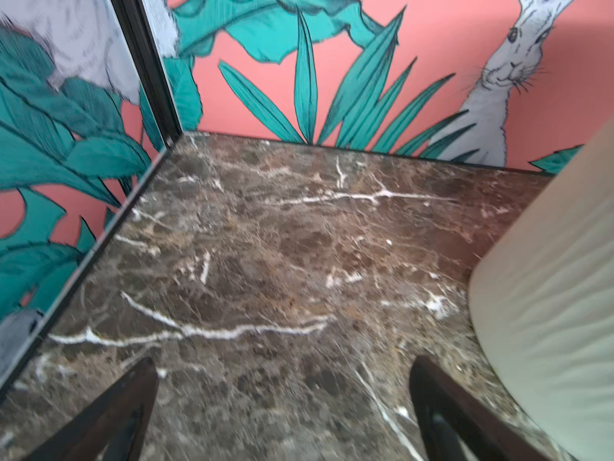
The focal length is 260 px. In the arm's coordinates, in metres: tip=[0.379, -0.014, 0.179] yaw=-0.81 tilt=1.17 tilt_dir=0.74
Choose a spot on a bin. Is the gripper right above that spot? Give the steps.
Bin: pixel (577, 299)
Where the gripper would land: (271, 420)
Gap right in the image ≈ 0.198 m
Gap up in the image ≈ 0.048 m
Image right, in the arm's axes = (cos(yaw), sin(yaw)) = (cos(-0.81), sin(-0.81)) = (0.689, -0.724)
Image up, in the arm's axes = (-sin(yaw), cos(yaw)) = (0.724, 0.689)
Move = gap right × image right + gap up × image up = 0.198 × (0.689, -0.724) + 0.048 × (0.724, 0.689) = (0.171, -0.110) m
New position = tip + move = (0.379, -0.014) + (0.171, -0.110) = (0.550, -0.124) m
Length of the move = √(0.171² + (-0.110)²) = 0.203 m
Lined up (within 0.02 m)? 0.203 ≥ 0.02, so no
